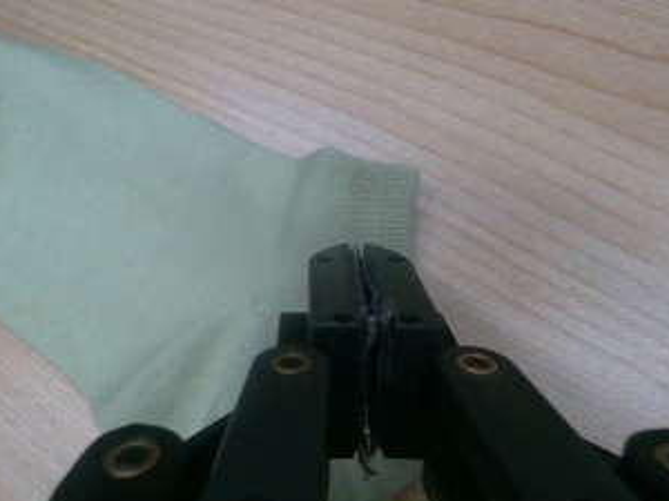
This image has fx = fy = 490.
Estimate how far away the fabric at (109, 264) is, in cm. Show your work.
Real size ≈ 8.3 cm
Edges: (70, 380), (164, 101)
Apparent size = √((164 - 70)² + (380 - 101)²) = 294 px
Distance from the camera = focal length · real size / apparent size = 490 · 8.3 / 294 = 13.8 cm
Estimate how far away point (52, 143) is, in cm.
14.3
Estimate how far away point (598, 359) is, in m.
0.11
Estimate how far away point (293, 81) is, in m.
0.14
